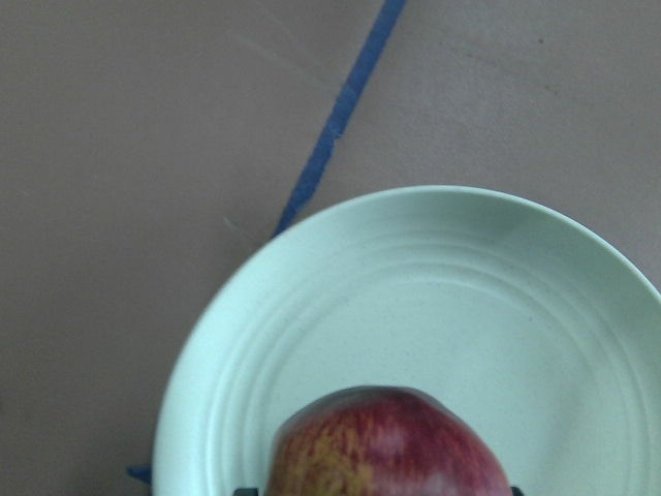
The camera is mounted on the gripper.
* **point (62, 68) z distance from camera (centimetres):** 23.8
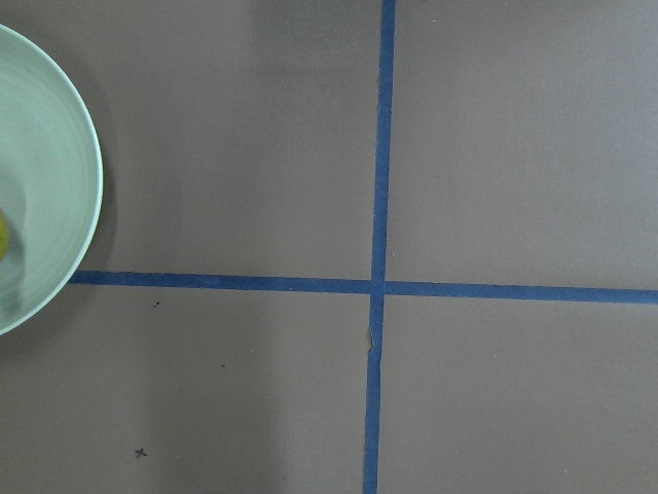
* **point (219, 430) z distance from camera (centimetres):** 34.3
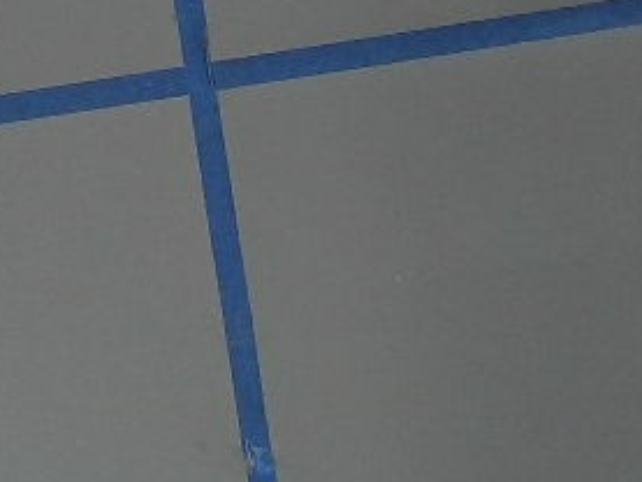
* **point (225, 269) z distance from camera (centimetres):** 37.7
